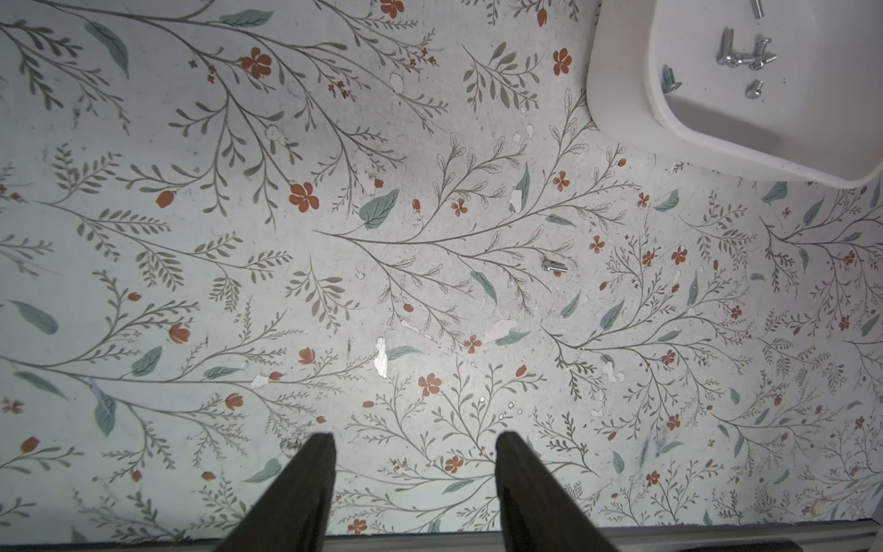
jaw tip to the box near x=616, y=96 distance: 23.1 centimeters
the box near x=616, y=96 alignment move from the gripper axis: 12.9 centimeters right, 9.4 centimeters up
